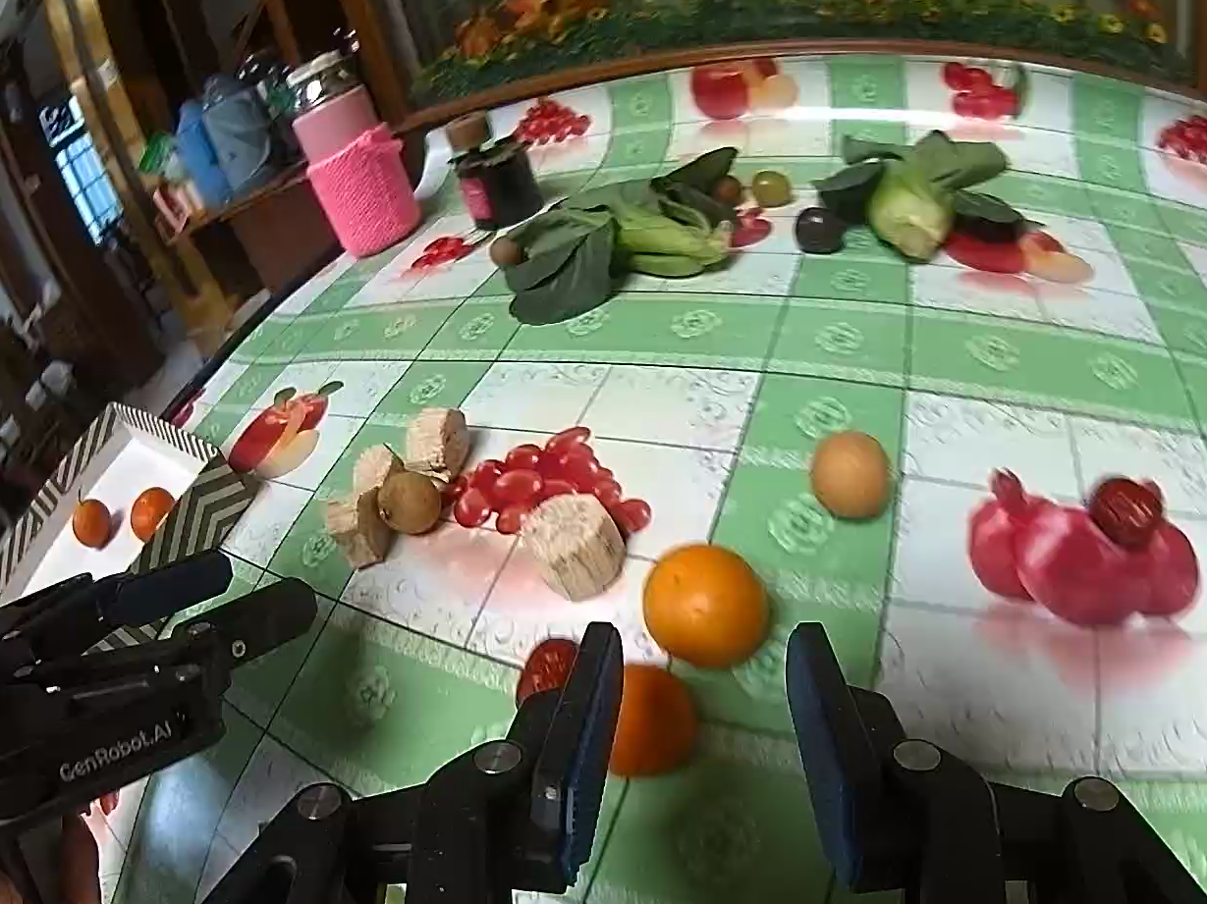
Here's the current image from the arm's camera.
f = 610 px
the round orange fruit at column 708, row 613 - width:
3 cm
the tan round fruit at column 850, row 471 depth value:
18 cm
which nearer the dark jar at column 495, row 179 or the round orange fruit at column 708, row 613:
the round orange fruit
